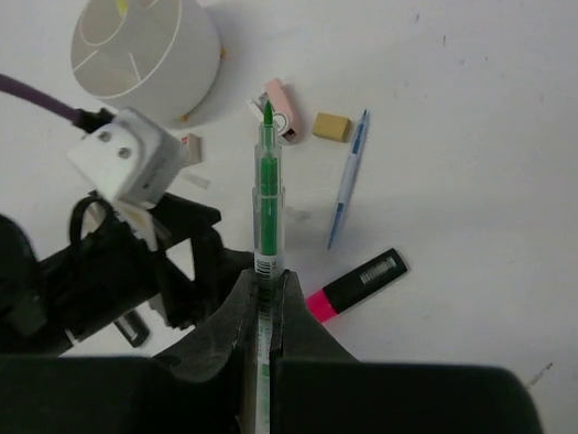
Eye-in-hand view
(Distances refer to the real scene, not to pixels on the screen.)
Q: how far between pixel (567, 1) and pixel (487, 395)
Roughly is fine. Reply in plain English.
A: approx 17 in
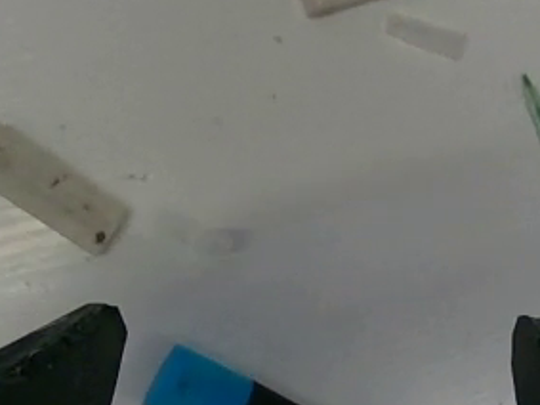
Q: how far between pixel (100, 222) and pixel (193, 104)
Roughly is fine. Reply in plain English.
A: approx 2 in
